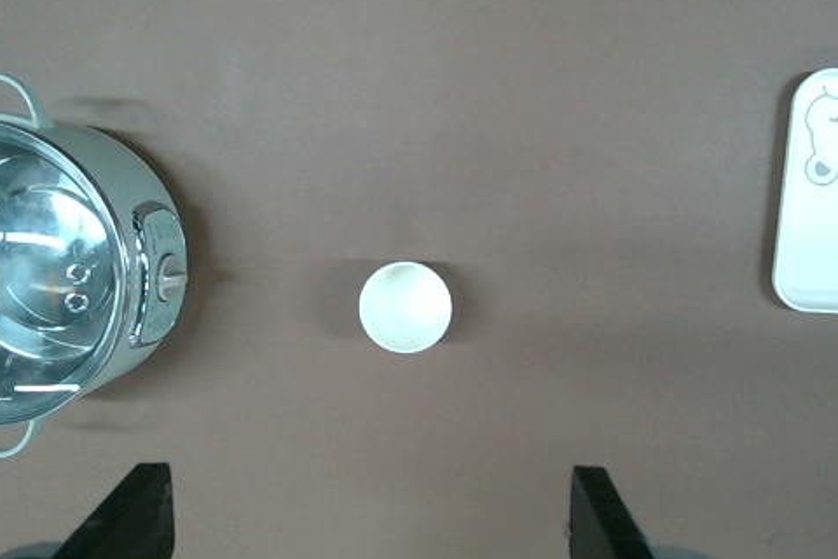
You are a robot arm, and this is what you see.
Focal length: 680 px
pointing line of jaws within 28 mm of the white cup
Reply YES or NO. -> YES.
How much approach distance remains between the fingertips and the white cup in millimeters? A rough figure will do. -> 405 mm.
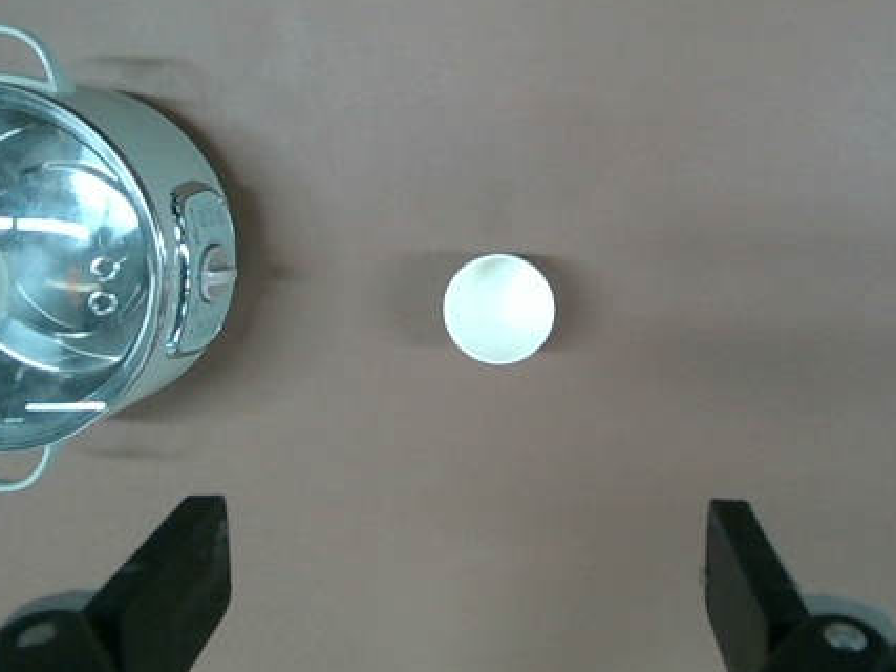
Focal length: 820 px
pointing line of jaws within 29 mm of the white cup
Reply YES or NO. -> YES.
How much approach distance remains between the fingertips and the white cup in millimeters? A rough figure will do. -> 406 mm.
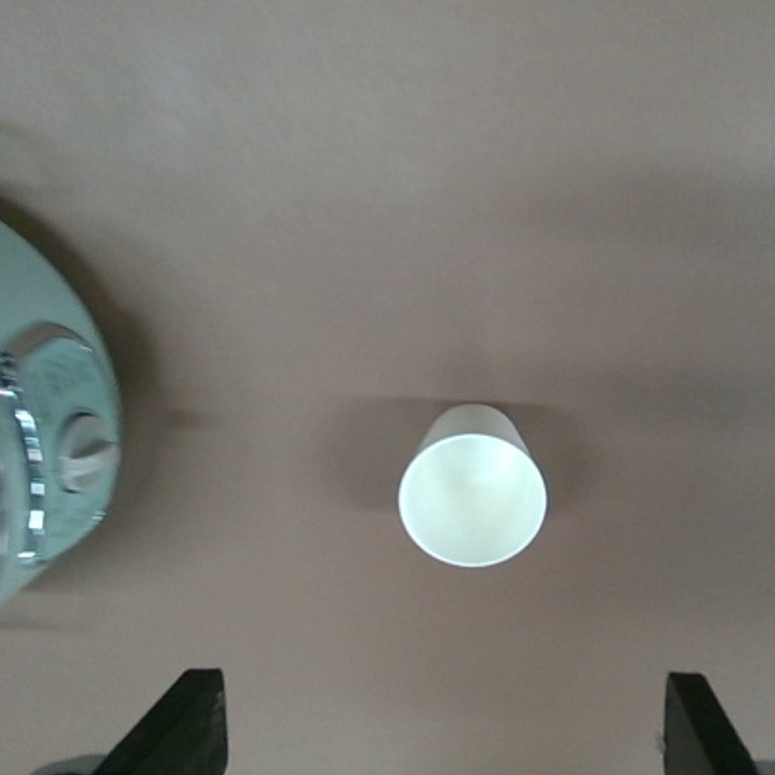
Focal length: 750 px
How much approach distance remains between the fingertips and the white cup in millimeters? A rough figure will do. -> 234 mm.
